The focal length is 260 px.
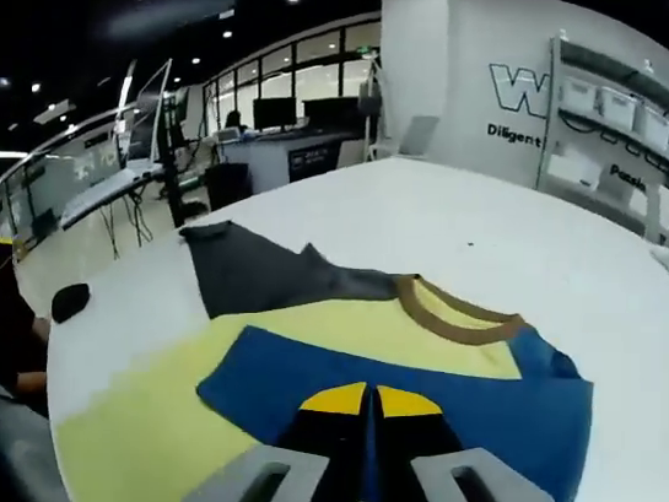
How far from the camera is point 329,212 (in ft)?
1.55

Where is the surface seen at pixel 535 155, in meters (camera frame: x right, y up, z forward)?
(1.767, 0.909, 1.696)

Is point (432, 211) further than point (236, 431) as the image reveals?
Yes

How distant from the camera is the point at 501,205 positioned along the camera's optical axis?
0.51 m

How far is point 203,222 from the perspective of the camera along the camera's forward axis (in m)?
0.48

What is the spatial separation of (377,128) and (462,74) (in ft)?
3.40

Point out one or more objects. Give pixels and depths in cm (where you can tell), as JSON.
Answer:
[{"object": "smooth white table", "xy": [483, 228], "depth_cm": 40.1}, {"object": "blue sleeve", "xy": [383, 383]}, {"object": "garment", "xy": [150, 438]}]

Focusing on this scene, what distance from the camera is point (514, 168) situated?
188.7 cm

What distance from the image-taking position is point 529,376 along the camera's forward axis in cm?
14.8

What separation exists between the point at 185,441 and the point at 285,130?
9.744ft

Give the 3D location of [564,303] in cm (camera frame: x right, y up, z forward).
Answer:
(28.1, -6.1, 22.2)

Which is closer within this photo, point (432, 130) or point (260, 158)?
point (432, 130)

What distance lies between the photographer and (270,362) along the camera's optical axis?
192 millimetres

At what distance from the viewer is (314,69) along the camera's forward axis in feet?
10.89

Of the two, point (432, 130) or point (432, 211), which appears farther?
point (432, 130)

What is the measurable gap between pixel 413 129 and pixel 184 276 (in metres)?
2.19

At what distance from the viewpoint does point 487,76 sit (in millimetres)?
1673

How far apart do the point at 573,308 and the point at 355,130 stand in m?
2.61
